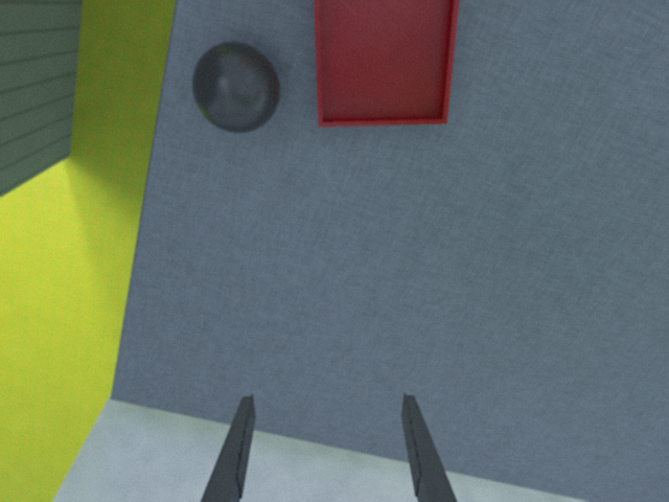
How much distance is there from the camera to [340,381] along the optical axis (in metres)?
0.538

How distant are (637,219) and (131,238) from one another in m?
1.095

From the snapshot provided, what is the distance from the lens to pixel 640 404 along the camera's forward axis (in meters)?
0.571

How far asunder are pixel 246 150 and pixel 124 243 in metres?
0.902

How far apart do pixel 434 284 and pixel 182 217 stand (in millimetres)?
264

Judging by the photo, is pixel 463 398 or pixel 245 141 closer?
pixel 245 141

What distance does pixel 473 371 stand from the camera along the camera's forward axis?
53.7 centimetres

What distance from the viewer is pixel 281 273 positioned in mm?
464

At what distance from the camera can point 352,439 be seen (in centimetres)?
58.7

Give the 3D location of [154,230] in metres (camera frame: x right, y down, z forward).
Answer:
(-0.175, -0.020, 0.437)

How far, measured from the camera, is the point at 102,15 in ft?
3.028

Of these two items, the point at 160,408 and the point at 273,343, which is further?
the point at 160,408

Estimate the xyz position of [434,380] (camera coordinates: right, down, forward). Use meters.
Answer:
(0.120, 0.155, 0.541)

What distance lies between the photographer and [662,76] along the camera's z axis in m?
0.383

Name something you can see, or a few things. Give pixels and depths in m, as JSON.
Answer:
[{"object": "ball", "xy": [236, 87], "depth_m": 0.314}, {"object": "tray", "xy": [384, 61], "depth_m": 0.367}]

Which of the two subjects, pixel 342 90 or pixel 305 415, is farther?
pixel 305 415

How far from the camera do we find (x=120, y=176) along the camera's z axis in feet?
3.561

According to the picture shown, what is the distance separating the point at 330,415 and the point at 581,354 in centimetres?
30.9
